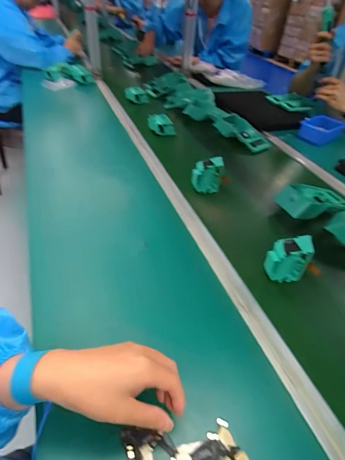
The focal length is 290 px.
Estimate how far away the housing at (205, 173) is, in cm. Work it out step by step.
Edges: (211, 157), (210, 194)
Actual span ≈ 8.7 cm
Apparent span = √((211 − 210)² + (194 − 157)²) = 37 px
Depth = focal length × actual span / apparent span = 290 × 8.7 / 37 = 68.2 cm
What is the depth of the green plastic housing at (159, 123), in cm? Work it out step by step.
Edges: (147, 124), (173, 124)
Actual span ≈ 8.3 cm
Apparent span = 173 − 147 = 26 px
Depth = focal length × actual span / apparent span = 290 × 8.3 / 26 = 92.6 cm
